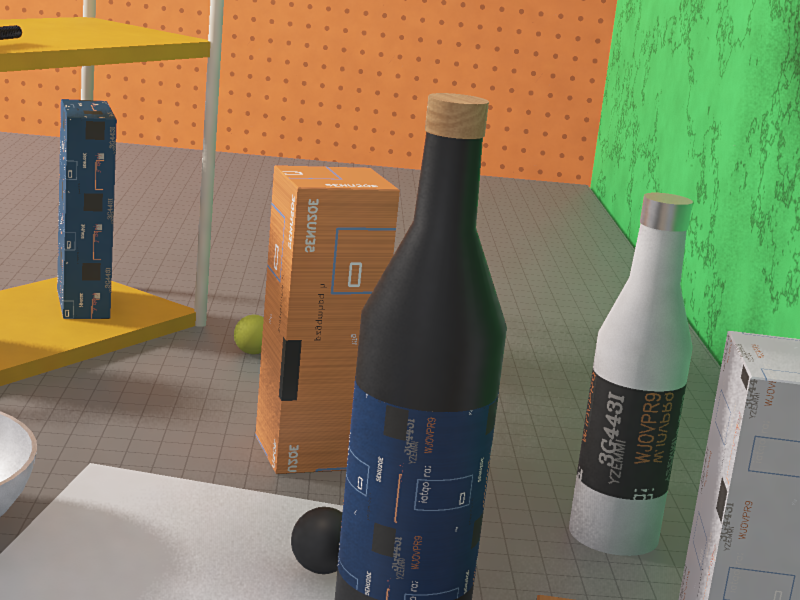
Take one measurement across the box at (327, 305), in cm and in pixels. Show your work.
Real size: about 21.4 cm
Endpoints: (316, 471), (337, 167)
Apparent size = sqrt((337 - 316)^2 + (471 - 167)^2) = 305 px
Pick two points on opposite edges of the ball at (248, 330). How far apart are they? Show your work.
Real size: about 3.2 cm
Endpoints: (247, 352), (249, 315)
Apparent size = sqrt((249 - 247)^2 + (352 - 315)^2) = 37 px
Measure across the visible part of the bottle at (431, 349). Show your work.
Real size: about 7.4 cm
Endpoints: (358, 343), (502, 356)
Apparent size = sqrt((502 - 358)^2 + (356 - 343)^2) = 145 px
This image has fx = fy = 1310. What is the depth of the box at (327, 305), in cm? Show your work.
Distance from the camera = focal length * real size / apparent size = 1310 * 21.4 / 305 = 91.9 cm
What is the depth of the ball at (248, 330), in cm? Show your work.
Distance from the camera = focal length * real size / apparent size = 1310 * 3.2 / 37 = 113.3 cm
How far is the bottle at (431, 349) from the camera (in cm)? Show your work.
Distance from the camera = focal length * real size / apparent size = 1310 * 7.4 / 145 = 66.9 cm
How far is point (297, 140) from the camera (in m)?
3.088
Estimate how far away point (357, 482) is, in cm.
68.5
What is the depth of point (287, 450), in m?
0.910
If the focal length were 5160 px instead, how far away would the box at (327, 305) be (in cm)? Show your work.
Distance from the camera = focal length * real size / apparent size = 5160 * 21.4 / 305 = 362.0 cm
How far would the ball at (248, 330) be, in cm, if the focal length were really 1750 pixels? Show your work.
Distance from the camera = focal length * real size / apparent size = 1750 * 3.2 / 37 = 151.4 cm
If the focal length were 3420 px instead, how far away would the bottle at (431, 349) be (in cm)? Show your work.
Distance from the camera = focal length * real size / apparent size = 3420 * 7.4 / 145 = 174.5 cm
